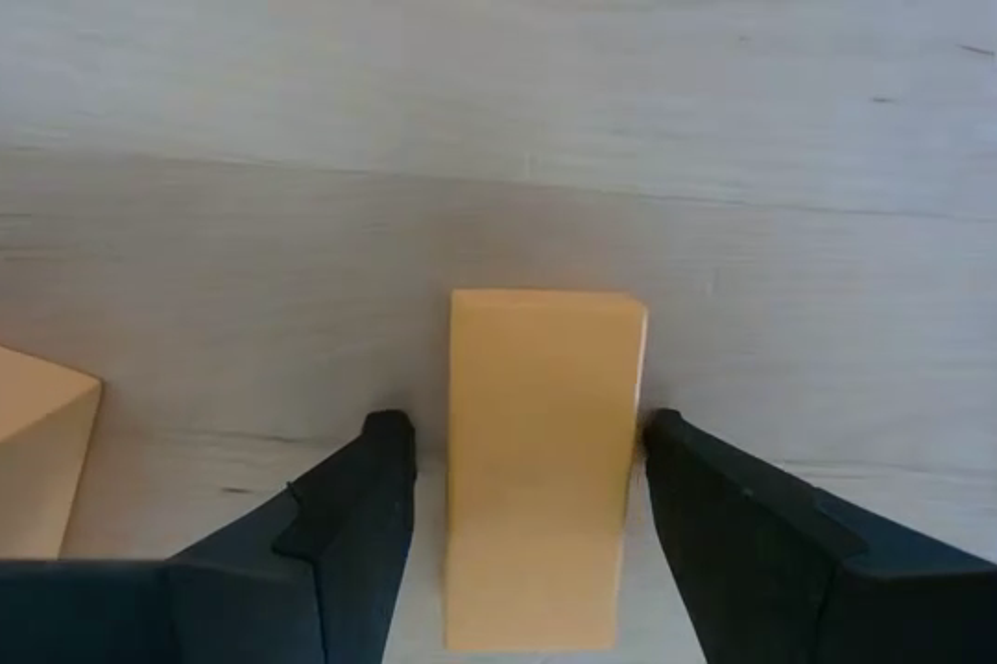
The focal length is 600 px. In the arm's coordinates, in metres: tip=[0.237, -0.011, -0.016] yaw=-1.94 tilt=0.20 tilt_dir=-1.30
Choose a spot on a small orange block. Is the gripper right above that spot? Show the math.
Small orange block: at (543, 460)
Spot straight below the gripper: (520, 443)
Gap right in the image ≈ 0.000 m
Gap up in the image ≈ 0.003 m
Image right, in the arm's axes = (cos(yaw), sin(yaw)) = (cos(-1.94), sin(-1.94)) = (-0.361, -0.933)
Image up, in the arm's axes = (-sin(yaw), cos(yaw)) = (0.933, -0.361)
Move = gap right × image right + gap up × image up = 0.000 × (-0.361, -0.933) + 0.003 × (0.933, -0.361) = (0.003, -0.001) m
New position = tip + move = (0.237, -0.011) + (0.003, -0.001) = (0.240, -0.012) m
Length of the move = √(0.003² + (-0.001)²) = 0.003 m
Lined up (within 0.02 m)? 0.003 < 0.02, so yes
